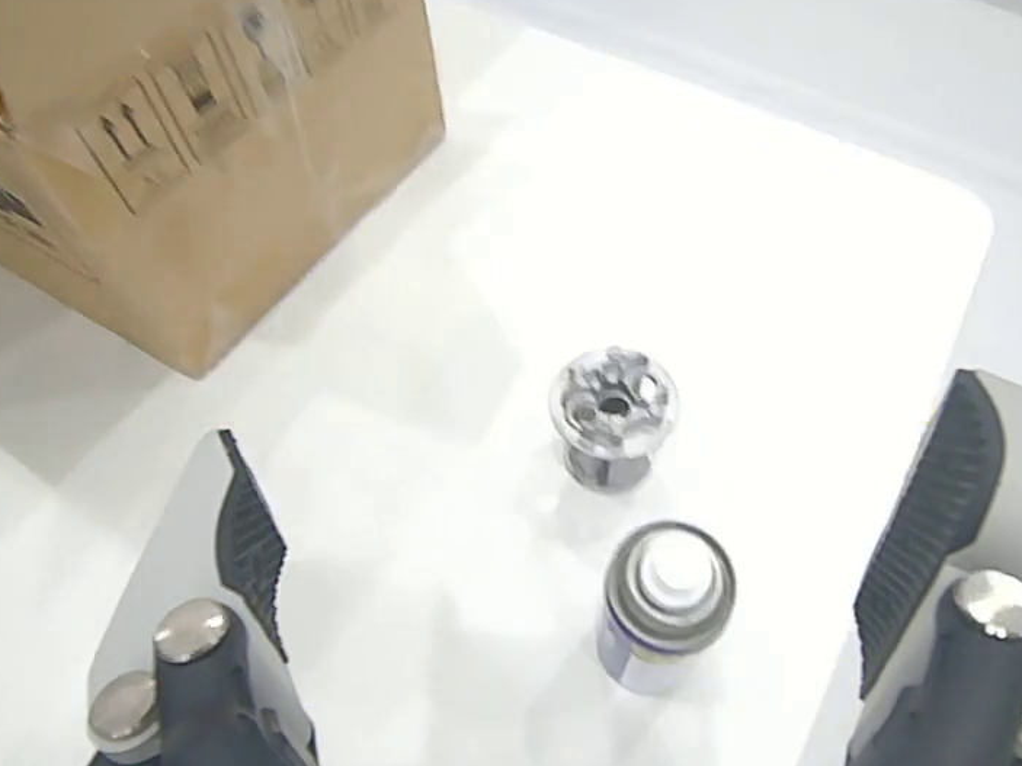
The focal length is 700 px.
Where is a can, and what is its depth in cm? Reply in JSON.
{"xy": [670, 573], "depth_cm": 21.8}
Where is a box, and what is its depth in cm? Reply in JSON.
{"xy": [109, 13], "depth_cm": 23.8}
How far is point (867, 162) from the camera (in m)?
0.467
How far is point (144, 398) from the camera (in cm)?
36.3
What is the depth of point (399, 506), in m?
0.337
